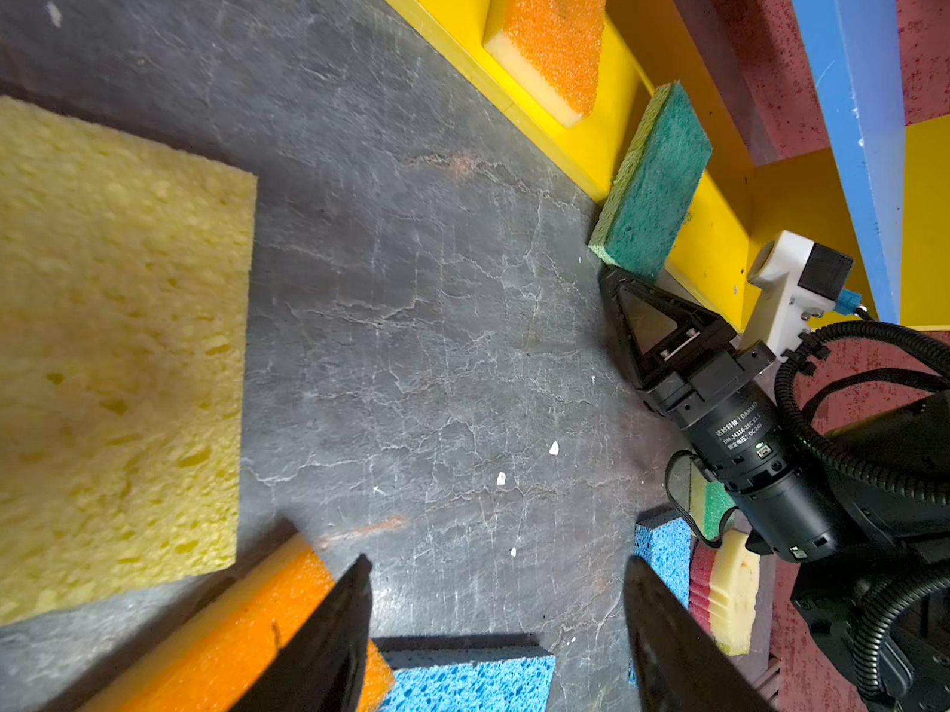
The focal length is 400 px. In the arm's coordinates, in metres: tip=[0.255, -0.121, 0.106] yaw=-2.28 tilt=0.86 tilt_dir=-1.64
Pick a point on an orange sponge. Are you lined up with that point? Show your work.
Orange sponge: pixel (197, 673)
Where the gripper would land, going straight down: (329, 484)
Offset right in the image ≈ -0.046 m
Offset up in the image ≈ -0.038 m
Image right, in the arm's axes = (cos(yaw), sin(yaw)) = (cos(-2.28), sin(-2.28)) = (-0.651, -0.759)
Image up, in the arm's axes = (-sin(yaw), cos(yaw)) = (0.759, -0.651)
Move = offset right * image right + offset up * image up = -0.046 * (-0.651, -0.759) + (-0.038) * (0.759, -0.651) = (0.001, 0.060) m
Goal = tip + move = (0.255, -0.121) + (0.001, 0.060) = (0.256, -0.061) m
Distance to move = sqrt(0.001^2 + 0.060^2) = 0.060 m
Lined up (within 0.02 m)? 0.060 >= 0.02, so no
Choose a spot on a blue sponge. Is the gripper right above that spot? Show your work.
Blue sponge: pixel (460, 680)
Where the gripper would land, going straight down: (329, 484)
Offset right in the image ≈ 0.057 m
Offset up in the image ≈ -0.097 m
Image right, in the arm's axes = (cos(yaw), sin(yaw)) = (cos(-2.28), sin(-2.28)) = (-0.651, -0.759)
Image up, in the arm's axes = (-sin(yaw), cos(yaw)) = (0.759, -0.651)
Move = offset right * image right + offset up * image up = 0.057 * (-0.651, -0.759) + (-0.097) * (0.759, -0.651) = (-0.111, 0.020) m
Goal = tip + move = (0.255, -0.121) + (-0.111, 0.020) = (0.144, -0.101) m
Distance to move = sqrt((-0.111)^2 + 0.020^2) = 0.113 m
Lined up (within 0.02 m)? 0.113 >= 0.02, so no
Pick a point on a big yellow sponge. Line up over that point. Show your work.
Big yellow sponge: pixel (89, 232)
Where the gripper would land, going straight down: (329, 484)
Offset right in the image ≈ -0.070 m
Offset up in the image ≈ 0.081 m
Image right, in the arm's axes = (cos(yaw), sin(yaw)) = (cos(-2.28), sin(-2.28)) = (-0.651, -0.759)
Image up, in the arm's axes = (-sin(yaw), cos(yaw)) = (0.759, -0.651)
Move = offset right * image right + offset up * image up = -0.070 * (-0.651, -0.759) + 0.081 * (0.759, -0.651) = (0.107, 0.000) m
Goal = tip + move = (0.255, -0.121) + (0.107, 0.000) = (0.362, -0.121) m
Distance to move = sqrt(0.107^2 + 0.000^2) = 0.107 m
Lined up before moving (within 0.02 m)? 0.107 >= 0.02, so no
